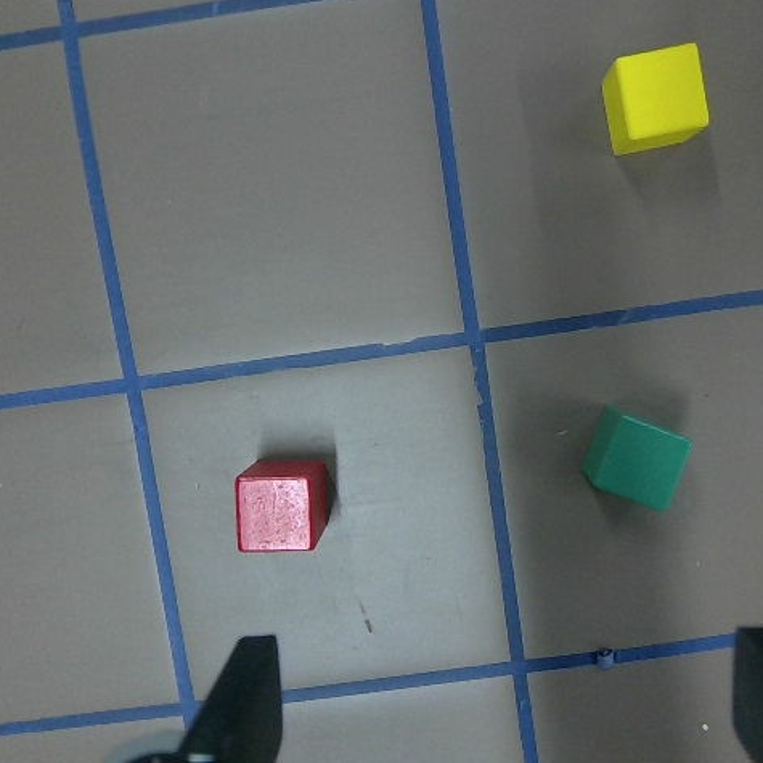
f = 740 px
From the hand's current position, the red block at (x=283, y=506) is to the left.
The along-axis distance from the fingertips to the red block at (x=283, y=506) works out to 308 millimeters.
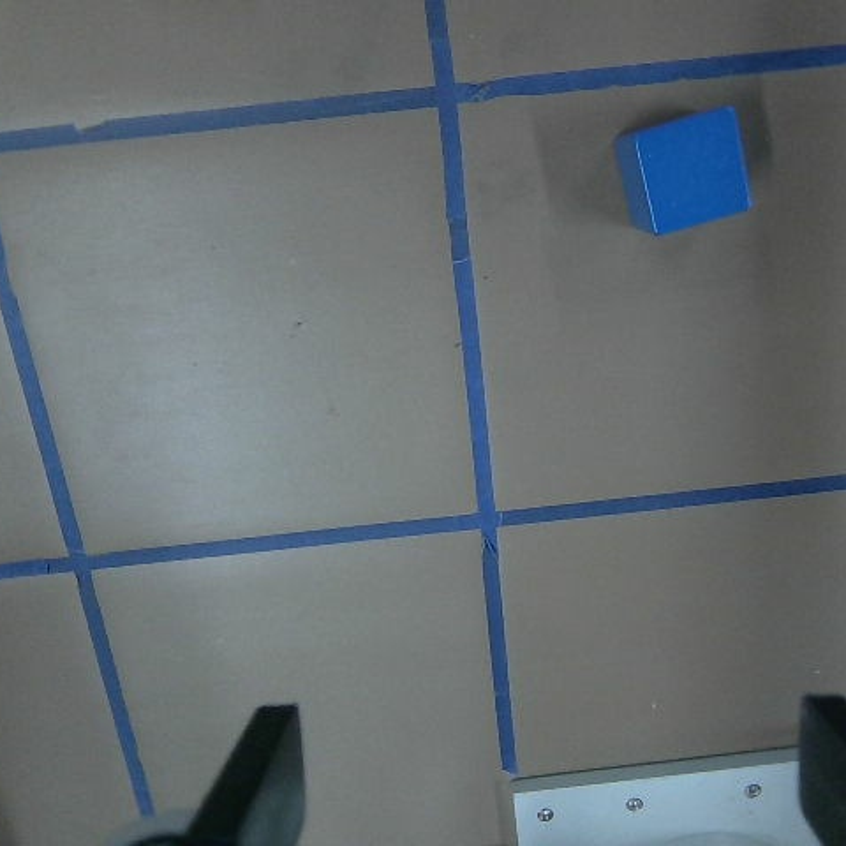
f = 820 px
From the hand's current position, the block is to the right.
The along-axis distance from the fingertips to the block works out to 248 millimeters.
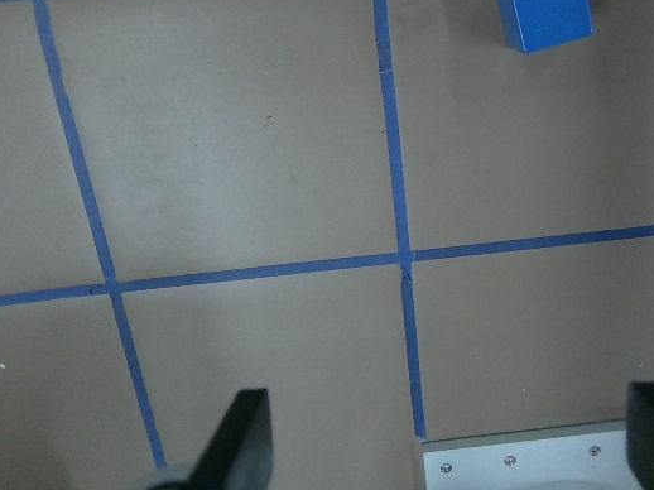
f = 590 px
From the hand's current position, the block is to the right.
The along-axis distance from the fingertips to the block works out to 249 millimeters.
